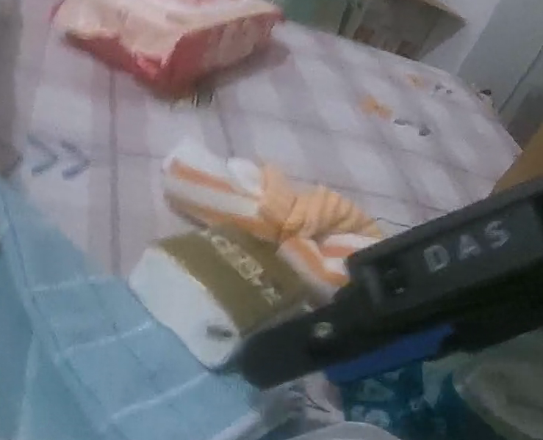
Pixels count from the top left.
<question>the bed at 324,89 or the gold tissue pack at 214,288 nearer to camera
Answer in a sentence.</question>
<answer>Measured from the camera, the closer of the bed at 324,89 and the gold tissue pack at 214,288 is the gold tissue pack.</answer>
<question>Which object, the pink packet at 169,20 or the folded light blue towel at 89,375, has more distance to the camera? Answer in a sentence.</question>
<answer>Of the pair the pink packet at 169,20 and the folded light blue towel at 89,375, the one farther out is the pink packet.</answer>
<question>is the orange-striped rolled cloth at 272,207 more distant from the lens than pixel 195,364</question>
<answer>yes</answer>
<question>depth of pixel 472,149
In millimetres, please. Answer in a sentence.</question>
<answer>The distance between the lens and pixel 472,149 is 540 millimetres.</answer>
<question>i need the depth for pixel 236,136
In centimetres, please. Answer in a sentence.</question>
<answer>The distance between the lens and pixel 236,136 is 38.2 centimetres.</answer>
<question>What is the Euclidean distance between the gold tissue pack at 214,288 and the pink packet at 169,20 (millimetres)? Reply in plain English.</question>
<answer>Straight-line distance, the gold tissue pack at 214,288 to the pink packet at 169,20: 237 millimetres.</answer>
